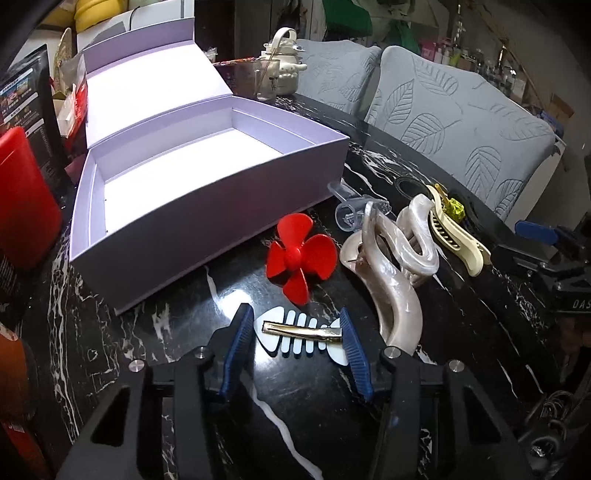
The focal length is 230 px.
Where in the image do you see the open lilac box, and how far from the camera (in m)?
[222,207], 0.133 m

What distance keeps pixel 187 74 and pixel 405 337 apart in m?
0.420

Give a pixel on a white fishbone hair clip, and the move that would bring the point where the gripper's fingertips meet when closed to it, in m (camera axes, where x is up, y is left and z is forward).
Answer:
(301,334), offset (-0.012, -0.004, -0.011)

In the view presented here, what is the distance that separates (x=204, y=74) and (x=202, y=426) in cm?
40.8

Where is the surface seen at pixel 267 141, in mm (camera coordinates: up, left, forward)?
(138, 34, 263)

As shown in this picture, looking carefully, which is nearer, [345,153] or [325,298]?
[325,298]

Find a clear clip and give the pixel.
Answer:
(351, 214)

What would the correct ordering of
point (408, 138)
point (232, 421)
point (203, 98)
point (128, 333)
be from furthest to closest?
point (408, 138)
point (203, 98)
point (128, 333)
point (232, 421)

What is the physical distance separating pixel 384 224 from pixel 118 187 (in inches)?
11.25

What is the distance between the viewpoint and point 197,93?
248 mm

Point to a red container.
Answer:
(22, 207)

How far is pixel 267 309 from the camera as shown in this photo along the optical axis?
135mm

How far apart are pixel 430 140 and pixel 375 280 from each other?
1.427 feet

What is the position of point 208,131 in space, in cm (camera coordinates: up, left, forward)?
(17.6, 12.8, 28.7)

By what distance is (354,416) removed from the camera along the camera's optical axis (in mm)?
95

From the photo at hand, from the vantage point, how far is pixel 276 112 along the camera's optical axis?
0.741 ft

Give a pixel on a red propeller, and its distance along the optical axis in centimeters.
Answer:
[299,255], 13.0 centimeters

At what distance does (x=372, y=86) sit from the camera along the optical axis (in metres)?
0.545

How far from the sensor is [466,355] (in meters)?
0.113

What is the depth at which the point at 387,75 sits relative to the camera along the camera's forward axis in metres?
0.384

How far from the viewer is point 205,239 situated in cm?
13.9

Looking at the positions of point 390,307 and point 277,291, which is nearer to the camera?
point 390,307
